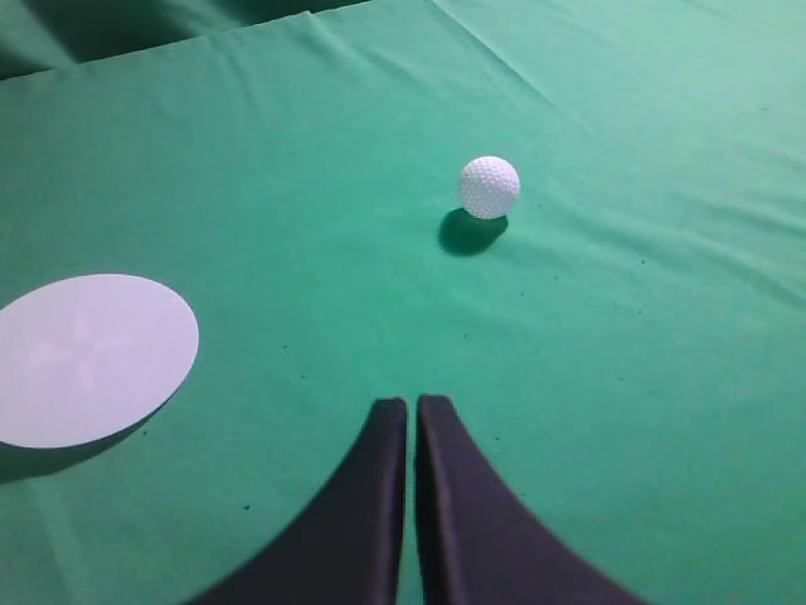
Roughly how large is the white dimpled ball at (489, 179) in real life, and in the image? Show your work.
Real size ≈ 3.8 cm
Edges: (489, 156), (489, 218)
Size in the image = 218 − 156 = 62 px
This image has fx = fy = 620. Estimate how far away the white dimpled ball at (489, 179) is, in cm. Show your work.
Depth = focal length × real size / size in the image = 620 × 3.8 / 62 = 38.0 cm
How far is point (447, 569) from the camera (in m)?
0.067
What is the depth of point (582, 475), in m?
0.277
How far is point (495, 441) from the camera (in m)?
0.292
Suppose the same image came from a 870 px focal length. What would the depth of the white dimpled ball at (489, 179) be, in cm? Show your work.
Depth = focal length × real size / size in the image = 870 × 3.8 / 62 = 53.3 cm
